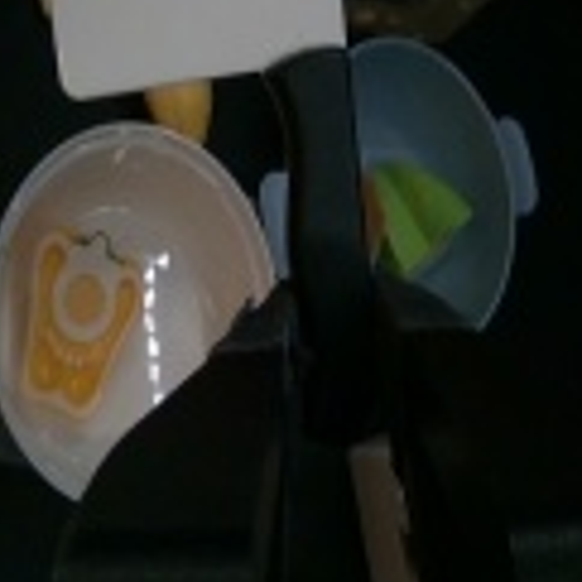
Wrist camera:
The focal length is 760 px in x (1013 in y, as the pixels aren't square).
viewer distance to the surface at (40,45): 36.2 centimeters
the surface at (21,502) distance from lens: 32.2 centimeters
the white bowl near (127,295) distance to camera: 32.4 centimeters
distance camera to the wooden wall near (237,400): Wooden wall not visible
